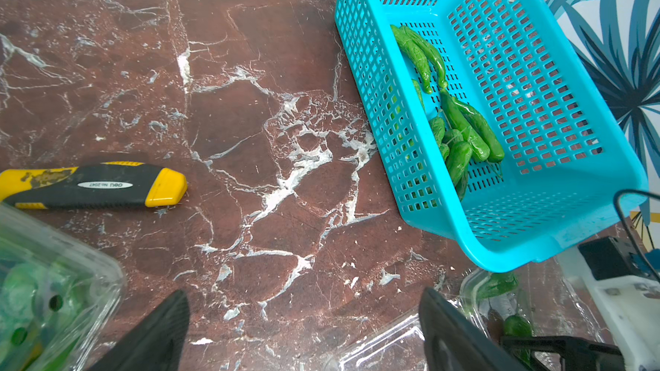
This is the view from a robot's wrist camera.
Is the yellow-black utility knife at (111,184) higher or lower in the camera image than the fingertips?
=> higher
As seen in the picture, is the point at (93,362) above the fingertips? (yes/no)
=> no
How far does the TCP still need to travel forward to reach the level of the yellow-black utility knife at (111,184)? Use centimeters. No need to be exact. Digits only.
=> 11
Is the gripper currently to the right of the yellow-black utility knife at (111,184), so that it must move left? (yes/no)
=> yes
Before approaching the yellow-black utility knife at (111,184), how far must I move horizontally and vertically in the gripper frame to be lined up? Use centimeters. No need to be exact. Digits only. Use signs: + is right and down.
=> (-15, 2)
